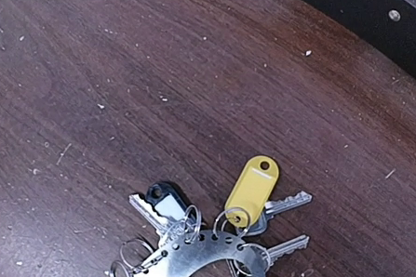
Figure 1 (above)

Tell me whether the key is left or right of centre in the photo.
right
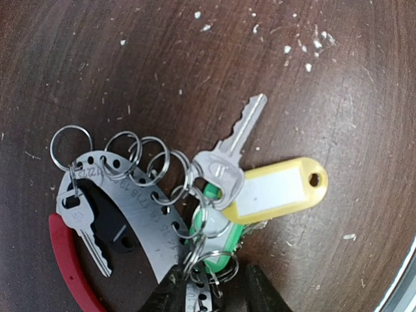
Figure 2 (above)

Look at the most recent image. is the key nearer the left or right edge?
left
